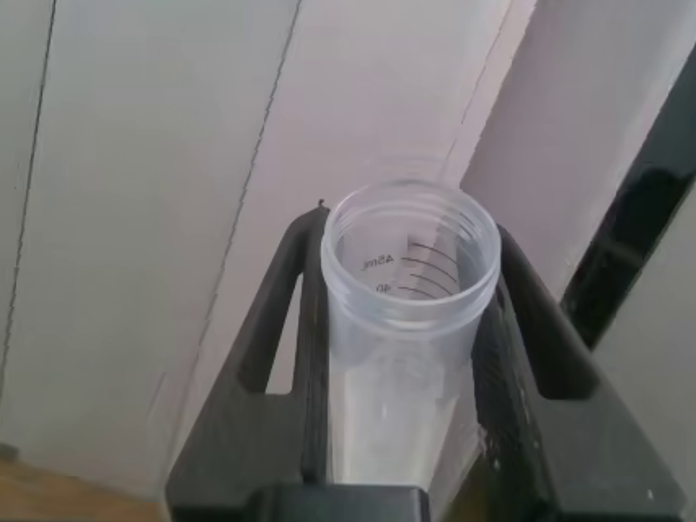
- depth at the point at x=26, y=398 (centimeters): 118.0
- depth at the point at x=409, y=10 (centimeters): 75.4
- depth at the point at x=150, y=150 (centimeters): 97.0
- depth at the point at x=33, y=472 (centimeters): 121.8
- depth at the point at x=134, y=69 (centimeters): 91.8
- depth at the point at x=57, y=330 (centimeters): 111.2
